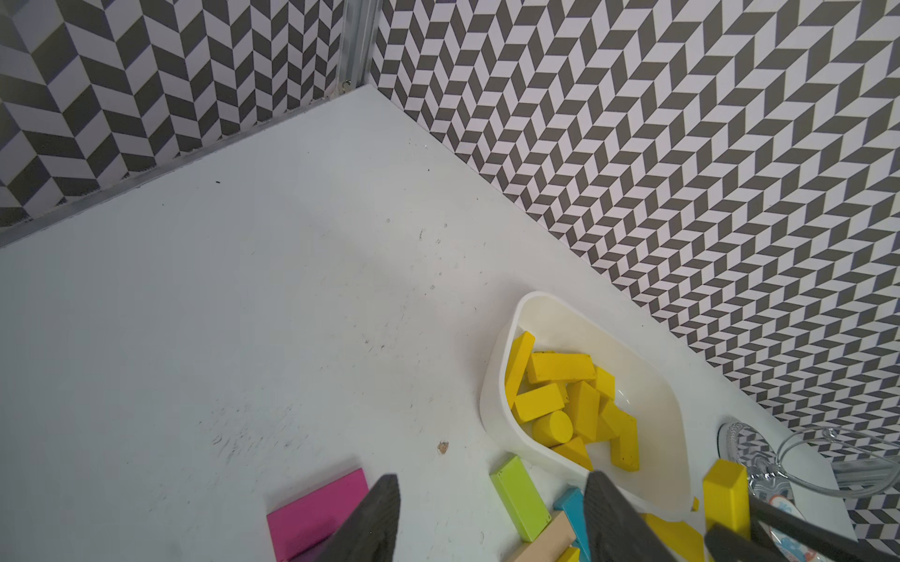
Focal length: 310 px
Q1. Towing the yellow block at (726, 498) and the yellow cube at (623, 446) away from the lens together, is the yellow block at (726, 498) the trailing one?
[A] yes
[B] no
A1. A

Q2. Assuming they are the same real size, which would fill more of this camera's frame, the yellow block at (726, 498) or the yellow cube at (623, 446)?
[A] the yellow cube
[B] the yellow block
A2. B

